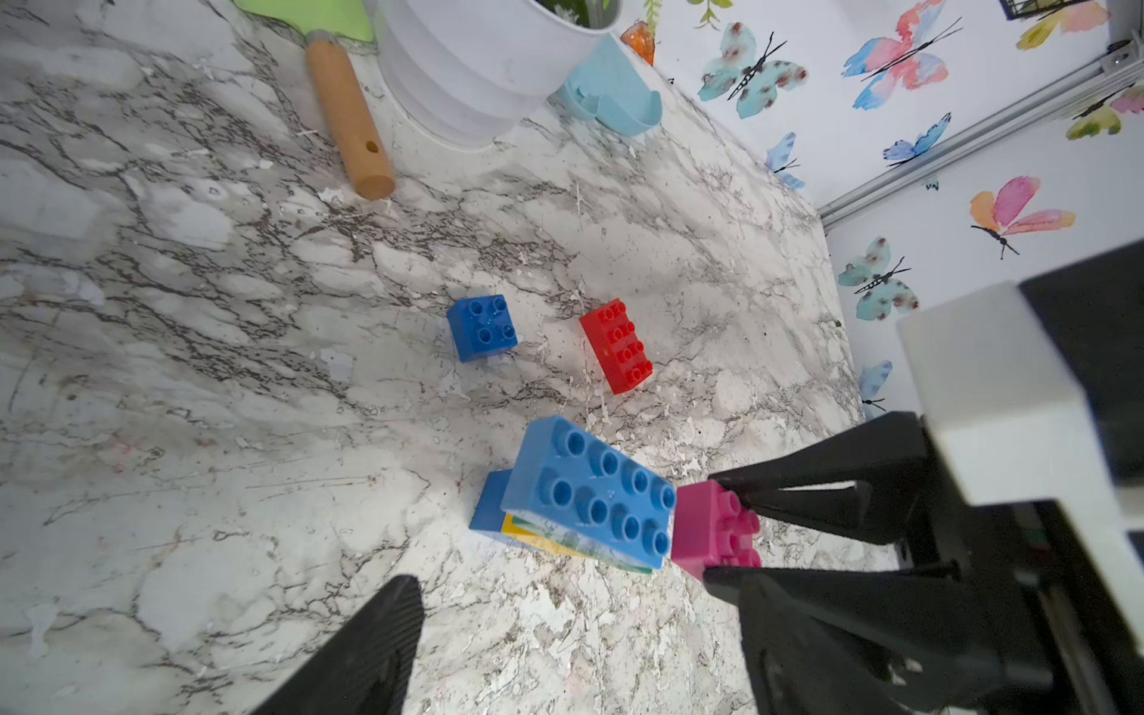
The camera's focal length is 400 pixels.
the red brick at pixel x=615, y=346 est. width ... 37 millimeters.
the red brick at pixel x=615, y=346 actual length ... 64 millimeters.
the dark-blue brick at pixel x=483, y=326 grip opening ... 37 millimeters.
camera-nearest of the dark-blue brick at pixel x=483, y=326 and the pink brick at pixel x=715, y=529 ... The pink brick.
